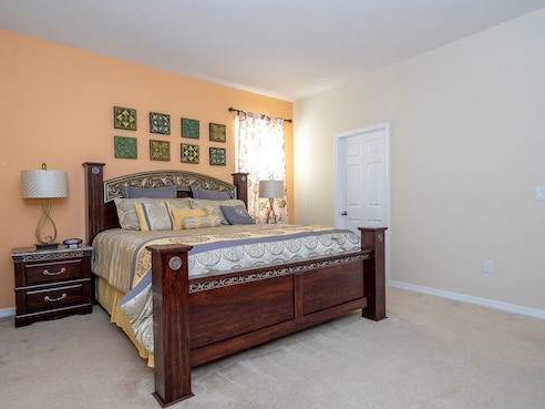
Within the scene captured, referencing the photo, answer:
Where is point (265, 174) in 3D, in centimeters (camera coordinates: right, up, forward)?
(-12, 45, 528)

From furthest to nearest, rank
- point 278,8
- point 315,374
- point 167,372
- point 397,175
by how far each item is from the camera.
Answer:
1. point 397,175
2. point 278,8
3. point 315,374
4. point 167,372

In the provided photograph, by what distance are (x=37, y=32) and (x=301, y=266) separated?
132 inches

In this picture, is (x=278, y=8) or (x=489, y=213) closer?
(x=278, y=8)

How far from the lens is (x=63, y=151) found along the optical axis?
3526mm

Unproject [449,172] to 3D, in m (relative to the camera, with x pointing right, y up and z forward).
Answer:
(1.91, 0.34, 3.81)

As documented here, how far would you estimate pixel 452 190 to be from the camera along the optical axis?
12.4ft

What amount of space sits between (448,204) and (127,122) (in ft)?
12.2

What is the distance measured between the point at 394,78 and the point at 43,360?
4.46 metres

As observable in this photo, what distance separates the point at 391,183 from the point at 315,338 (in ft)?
8.04

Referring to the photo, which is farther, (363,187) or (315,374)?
(363,187)

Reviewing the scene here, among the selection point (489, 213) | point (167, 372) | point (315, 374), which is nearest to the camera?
point (167, 372)

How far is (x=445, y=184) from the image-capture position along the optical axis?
3837 mm

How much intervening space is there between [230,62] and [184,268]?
3.06 metres

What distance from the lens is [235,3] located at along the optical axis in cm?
290

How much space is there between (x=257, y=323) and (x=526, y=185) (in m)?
2.80

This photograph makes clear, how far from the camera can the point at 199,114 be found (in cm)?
458

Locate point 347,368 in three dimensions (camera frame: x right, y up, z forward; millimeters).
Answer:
(464, -1024, 2138)

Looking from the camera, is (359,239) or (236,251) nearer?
(236,251)

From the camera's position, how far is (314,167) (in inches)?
211

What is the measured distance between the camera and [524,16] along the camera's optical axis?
10.6 feet

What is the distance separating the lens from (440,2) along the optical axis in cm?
297

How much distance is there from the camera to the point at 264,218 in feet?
17.2
